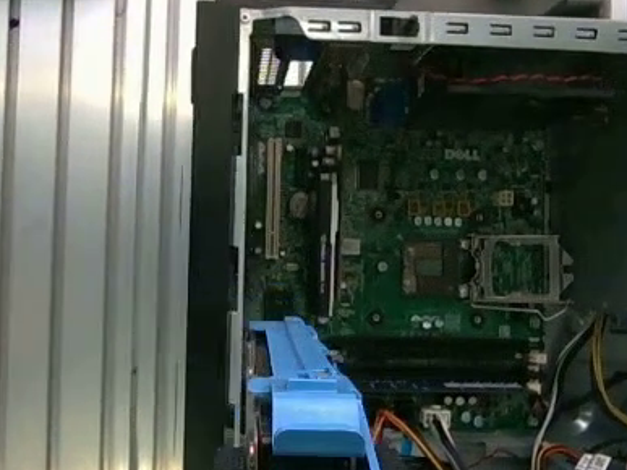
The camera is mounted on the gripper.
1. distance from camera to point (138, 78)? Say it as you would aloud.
forty-eight centimetres
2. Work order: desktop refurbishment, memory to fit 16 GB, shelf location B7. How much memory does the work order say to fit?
The work order says to fit 16 GB of memory.
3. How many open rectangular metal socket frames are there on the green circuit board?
There is one open rectangular metal socket frame.
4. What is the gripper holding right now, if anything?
Nothing that can be seen
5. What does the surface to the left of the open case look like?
Ridged, silver-coloured metal
